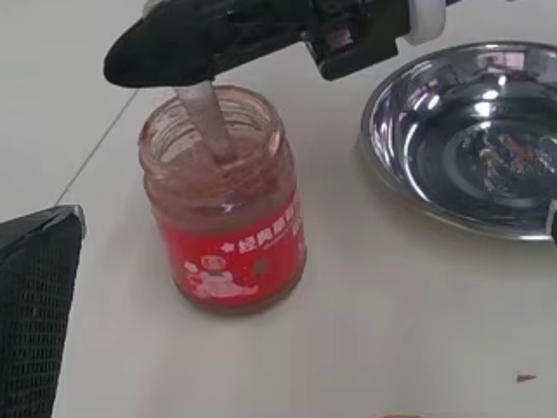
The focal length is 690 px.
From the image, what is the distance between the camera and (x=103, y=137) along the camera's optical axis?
37.5cm

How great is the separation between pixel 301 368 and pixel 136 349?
6.7cm

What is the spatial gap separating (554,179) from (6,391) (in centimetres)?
29.0

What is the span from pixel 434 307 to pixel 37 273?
0.710 ft

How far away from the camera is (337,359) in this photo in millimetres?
264

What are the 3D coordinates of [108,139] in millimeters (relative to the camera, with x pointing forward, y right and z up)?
(373, -93, 38)

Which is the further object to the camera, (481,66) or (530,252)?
(481,66)

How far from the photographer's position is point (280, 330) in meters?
0.276

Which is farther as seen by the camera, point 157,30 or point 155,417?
point 155,417

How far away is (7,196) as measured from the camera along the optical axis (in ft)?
1.144

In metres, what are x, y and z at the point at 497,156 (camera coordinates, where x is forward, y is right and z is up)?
(0.330, 0.105, 0.025)

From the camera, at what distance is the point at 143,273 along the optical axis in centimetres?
30.4

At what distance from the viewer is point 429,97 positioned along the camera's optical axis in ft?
1.128

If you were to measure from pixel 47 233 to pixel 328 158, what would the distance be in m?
0.264

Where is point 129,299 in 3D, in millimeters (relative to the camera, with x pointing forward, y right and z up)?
(294, -64, -38)

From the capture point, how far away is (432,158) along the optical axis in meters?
0.331

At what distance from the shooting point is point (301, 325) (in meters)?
0.277

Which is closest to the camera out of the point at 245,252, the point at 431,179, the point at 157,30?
the point at 157,30

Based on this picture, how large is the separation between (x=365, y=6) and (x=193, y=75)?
0.061m

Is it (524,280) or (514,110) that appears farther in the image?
(514,110)

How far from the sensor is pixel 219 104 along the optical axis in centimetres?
25.5

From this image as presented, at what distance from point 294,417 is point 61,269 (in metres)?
0.175

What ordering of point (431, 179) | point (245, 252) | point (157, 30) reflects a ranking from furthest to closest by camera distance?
point (431, 179)
point (245, 252)
point (157, 30)
